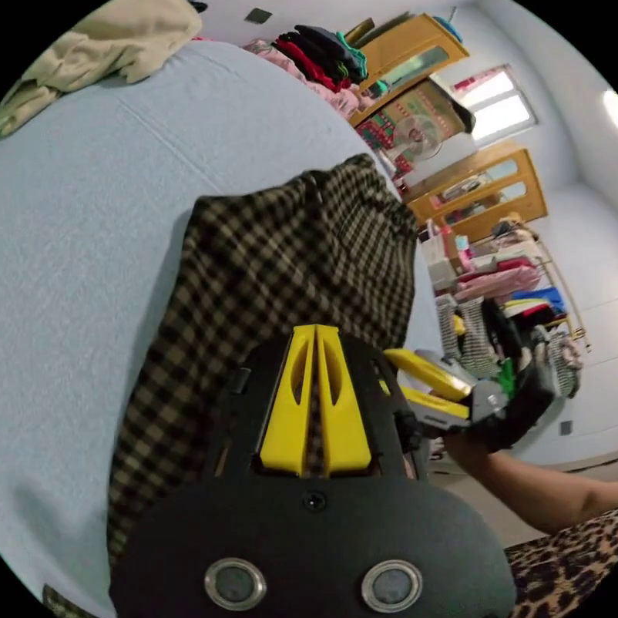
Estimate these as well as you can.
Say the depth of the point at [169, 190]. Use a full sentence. The point at [169, 190] lies at roughly 19.3 cm from the camera.
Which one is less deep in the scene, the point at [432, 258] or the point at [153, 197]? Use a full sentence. Between the point at [153, 197] and the point at [432, 258], the nearer to the camera turns out to be the point at [153, 197].
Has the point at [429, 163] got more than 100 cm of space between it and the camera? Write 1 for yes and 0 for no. 1
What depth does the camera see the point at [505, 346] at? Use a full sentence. From the lens, the point at [505, 346] is about 116.1 cm away.
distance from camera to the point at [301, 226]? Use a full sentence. The z-distance from the camera to the point at [301, 226] is 27.3 cm.
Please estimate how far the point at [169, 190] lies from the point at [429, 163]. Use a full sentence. Measured point to point, the point at [169, 190] and the point at [429, 163] are 397.0 cm apart.
